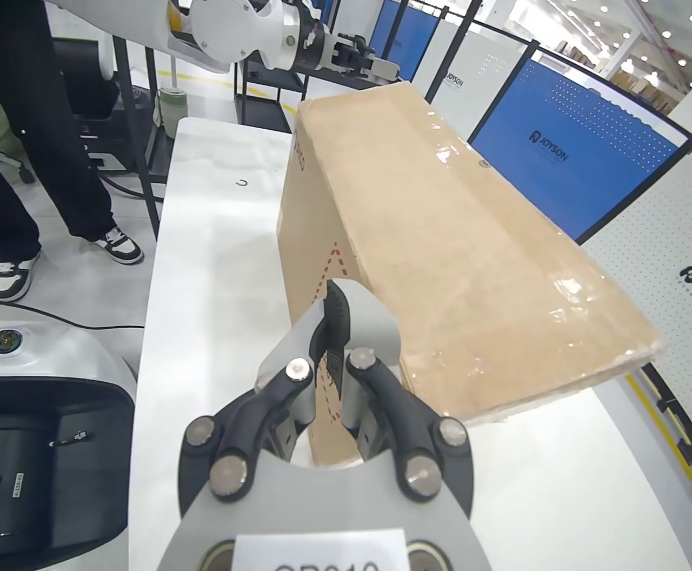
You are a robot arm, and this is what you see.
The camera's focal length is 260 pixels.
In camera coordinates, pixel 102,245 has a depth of 91.6 cm.
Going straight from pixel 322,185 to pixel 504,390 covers 16.4 cm.
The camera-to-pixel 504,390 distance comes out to 11.3 cm.
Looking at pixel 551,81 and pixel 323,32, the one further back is pixel 551,81.
